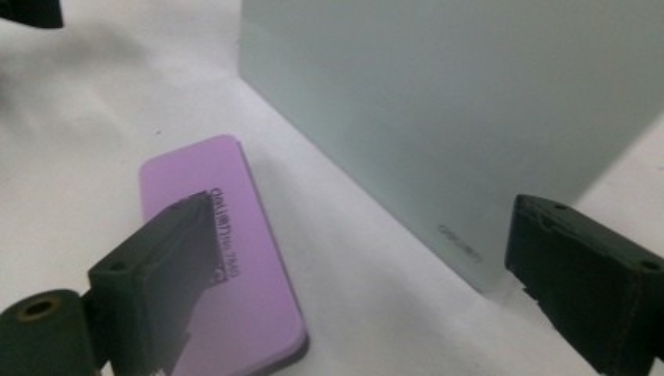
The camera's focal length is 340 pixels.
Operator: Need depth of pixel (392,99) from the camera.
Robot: 14.4cm
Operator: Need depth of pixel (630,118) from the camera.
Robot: 8.8cm
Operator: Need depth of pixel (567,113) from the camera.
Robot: 9.8cm
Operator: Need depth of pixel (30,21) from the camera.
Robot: 18.5cm
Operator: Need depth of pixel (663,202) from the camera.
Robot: 16.8cm
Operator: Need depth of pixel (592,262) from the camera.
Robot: 6.5cm
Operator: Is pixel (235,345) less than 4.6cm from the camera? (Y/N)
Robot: N
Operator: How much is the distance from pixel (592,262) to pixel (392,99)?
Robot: 9.7cm
